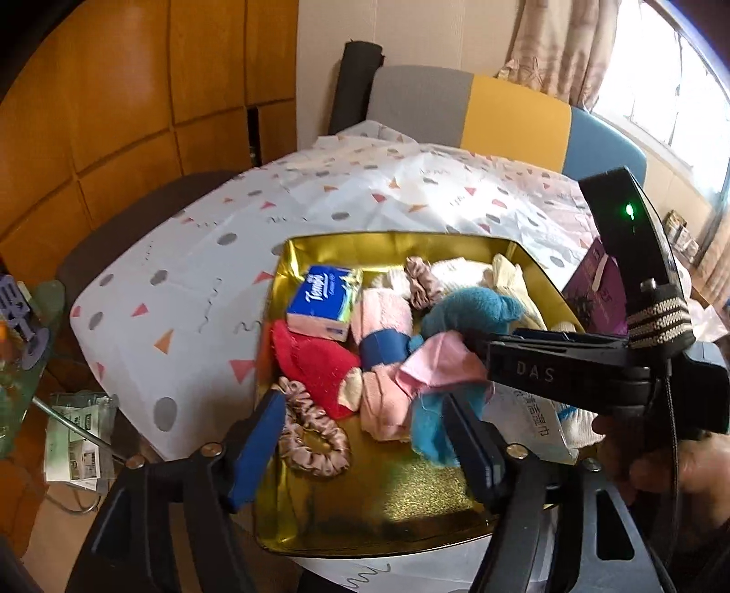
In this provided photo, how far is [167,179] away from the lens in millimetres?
695

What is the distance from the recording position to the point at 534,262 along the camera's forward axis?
0.895ft

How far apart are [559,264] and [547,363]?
400 millimetres

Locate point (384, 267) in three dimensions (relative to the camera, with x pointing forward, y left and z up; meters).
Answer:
(0.319, -0.026, 0.058)

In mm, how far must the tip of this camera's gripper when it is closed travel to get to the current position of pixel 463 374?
74

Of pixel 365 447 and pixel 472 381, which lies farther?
pixel 365 447

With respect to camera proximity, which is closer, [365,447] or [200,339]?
[365,447]

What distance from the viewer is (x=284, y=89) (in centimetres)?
100.3

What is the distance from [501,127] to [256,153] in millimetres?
1038

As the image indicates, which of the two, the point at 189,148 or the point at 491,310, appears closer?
the point at 491,310

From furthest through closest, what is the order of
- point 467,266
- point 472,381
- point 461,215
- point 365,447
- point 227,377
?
1. point 461,215
2. point 467,266
3. point 227,377
4. point 365,447
5. point 472,381

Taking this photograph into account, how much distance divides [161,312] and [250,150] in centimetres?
109.1

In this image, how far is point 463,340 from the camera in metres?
0.19

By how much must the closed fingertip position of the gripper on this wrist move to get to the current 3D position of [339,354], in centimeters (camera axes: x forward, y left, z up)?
(7.4, 1.7, 0.9)

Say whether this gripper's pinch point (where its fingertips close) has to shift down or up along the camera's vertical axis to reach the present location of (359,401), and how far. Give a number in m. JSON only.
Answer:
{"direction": "down", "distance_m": 0.025}

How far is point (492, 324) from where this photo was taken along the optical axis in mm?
189

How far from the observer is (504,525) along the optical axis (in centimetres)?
4.5

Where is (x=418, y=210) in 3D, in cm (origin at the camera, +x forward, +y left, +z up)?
(42.1, -9.0, 17.2)

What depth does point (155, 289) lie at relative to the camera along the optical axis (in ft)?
0.97

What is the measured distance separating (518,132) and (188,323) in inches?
42.00

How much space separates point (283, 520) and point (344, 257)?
26.1cm

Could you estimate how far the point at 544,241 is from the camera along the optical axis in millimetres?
427

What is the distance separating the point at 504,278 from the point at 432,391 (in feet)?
0.49

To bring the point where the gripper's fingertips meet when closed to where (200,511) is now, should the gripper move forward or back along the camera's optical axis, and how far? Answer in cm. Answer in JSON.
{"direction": "back", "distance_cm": 8.3}

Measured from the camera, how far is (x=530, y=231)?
1.463 ft

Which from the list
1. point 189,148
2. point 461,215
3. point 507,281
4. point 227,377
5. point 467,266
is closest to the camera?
point 227,377

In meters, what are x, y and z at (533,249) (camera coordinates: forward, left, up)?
(0.401, -0.290, 0.116)
